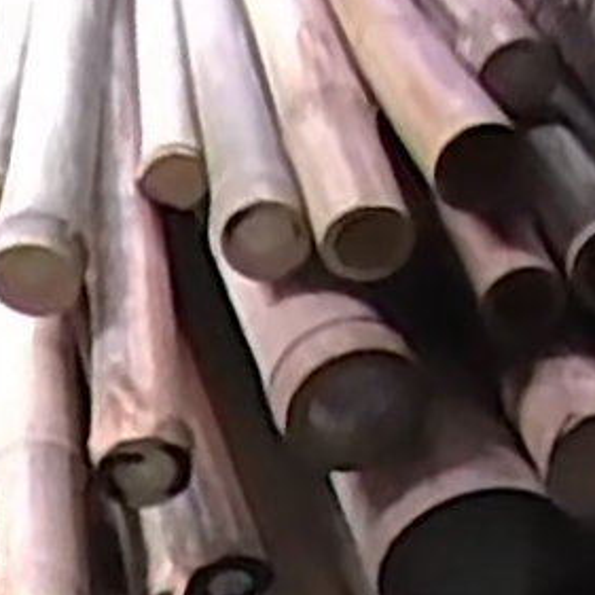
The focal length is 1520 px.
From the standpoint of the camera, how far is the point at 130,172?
91.3 cm

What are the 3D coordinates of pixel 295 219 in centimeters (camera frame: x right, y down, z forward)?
(-0.1, -4.0, 78.2)

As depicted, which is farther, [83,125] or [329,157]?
[83,125]

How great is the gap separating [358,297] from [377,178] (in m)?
0.060

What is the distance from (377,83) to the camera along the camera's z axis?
83.5 centimetres

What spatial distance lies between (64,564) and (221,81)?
29.2 centimetres

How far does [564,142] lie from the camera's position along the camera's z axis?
81.4cm

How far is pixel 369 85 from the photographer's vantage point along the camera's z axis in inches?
33.17

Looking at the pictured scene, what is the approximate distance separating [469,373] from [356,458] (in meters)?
0.074

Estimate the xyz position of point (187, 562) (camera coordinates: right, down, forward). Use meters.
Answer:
(-0.057, 0.137, 0.784)

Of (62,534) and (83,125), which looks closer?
(62,534)

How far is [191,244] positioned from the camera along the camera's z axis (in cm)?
93.5

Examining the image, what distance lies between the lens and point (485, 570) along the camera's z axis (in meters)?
0.746

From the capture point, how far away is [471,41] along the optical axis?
857 mm

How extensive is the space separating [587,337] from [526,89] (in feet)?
0.509

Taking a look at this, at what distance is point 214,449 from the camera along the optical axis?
79.7 centimetres

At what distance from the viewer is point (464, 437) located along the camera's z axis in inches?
29.91

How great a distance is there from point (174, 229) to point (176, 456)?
21.7 centimetres

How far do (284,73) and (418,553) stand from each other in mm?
288

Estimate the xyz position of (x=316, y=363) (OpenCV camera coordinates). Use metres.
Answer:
(0.009, 0.032, 0.738)

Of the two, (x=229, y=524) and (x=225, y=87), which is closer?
(x=229, y=524)
